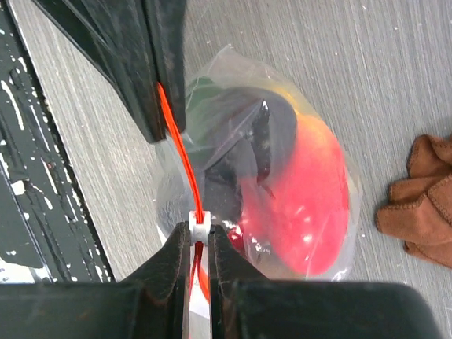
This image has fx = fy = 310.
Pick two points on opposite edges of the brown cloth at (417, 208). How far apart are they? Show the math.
Actual span ≈ 13.7 cm
Edge pixels: (417, 138), (417, 256)
Apparent span = 256 − 138 = 118 px
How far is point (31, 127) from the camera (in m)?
0.313
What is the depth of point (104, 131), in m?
0.320
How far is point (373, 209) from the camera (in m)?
0.361
